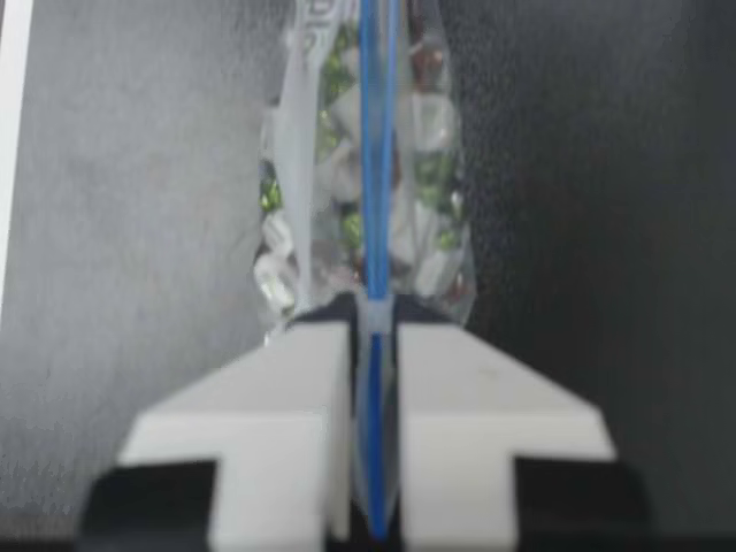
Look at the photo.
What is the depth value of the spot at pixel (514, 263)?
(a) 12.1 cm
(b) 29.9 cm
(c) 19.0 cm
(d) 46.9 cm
b
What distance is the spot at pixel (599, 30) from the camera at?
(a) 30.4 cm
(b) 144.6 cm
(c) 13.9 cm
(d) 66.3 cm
a
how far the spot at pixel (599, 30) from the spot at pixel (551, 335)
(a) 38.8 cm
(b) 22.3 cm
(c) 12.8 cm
c
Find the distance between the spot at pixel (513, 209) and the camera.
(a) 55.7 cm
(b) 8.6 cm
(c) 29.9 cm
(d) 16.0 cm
c
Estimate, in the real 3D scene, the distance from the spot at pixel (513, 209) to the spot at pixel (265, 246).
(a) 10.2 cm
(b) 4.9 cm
a
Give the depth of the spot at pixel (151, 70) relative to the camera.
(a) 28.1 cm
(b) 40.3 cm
a
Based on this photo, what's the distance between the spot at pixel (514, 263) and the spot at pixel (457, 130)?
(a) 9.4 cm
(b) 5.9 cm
b
